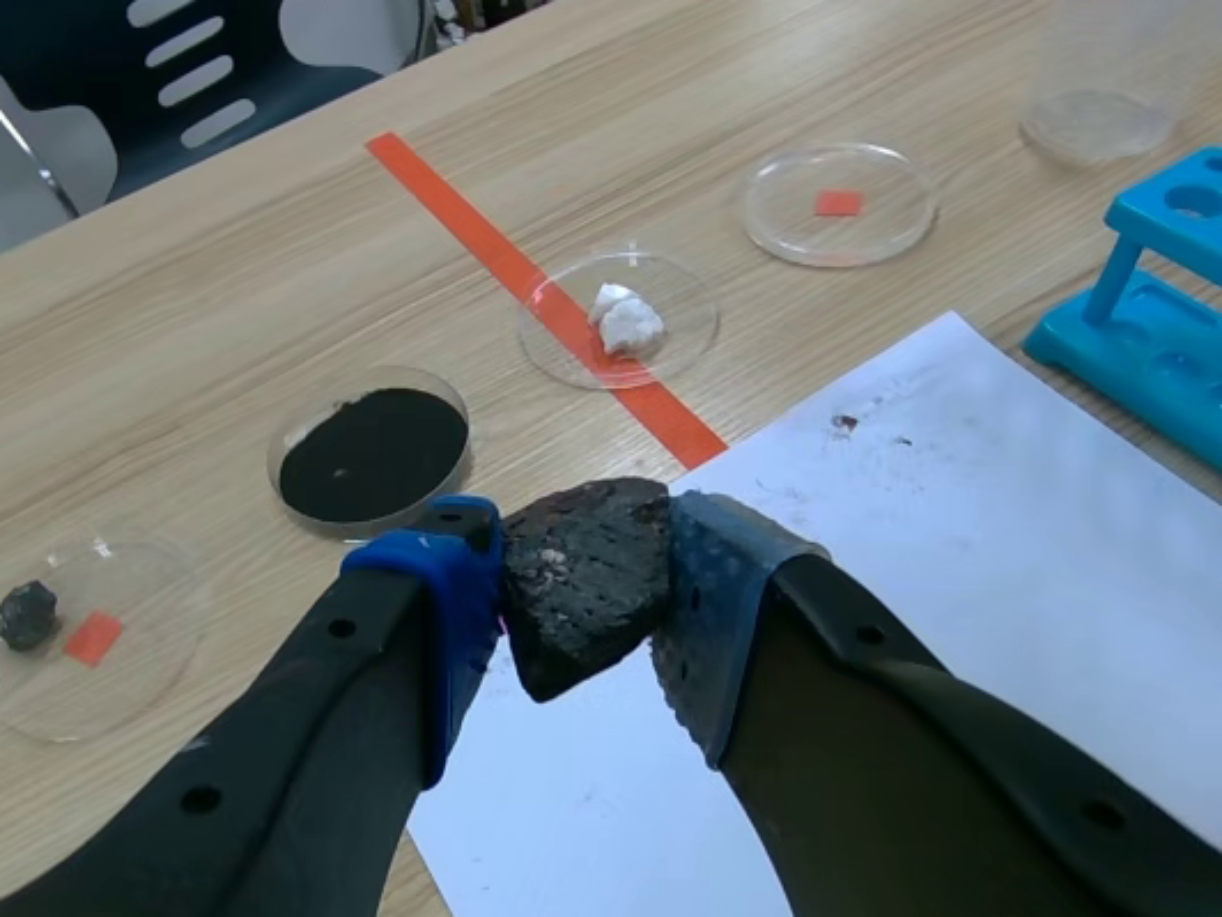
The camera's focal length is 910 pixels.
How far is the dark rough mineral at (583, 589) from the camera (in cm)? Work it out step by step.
Real size ≈ 2.6 cm
Opposite edges: (504, 589), (669, 589)
Size in pixels = 669 - 504 = 165 px
Distance from the camera = focal length × real size / size in pixels = 910 × 2.6 / 165 = 14.3 cm
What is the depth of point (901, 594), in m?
0.310
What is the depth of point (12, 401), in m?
0.450
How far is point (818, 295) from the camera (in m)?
0.403
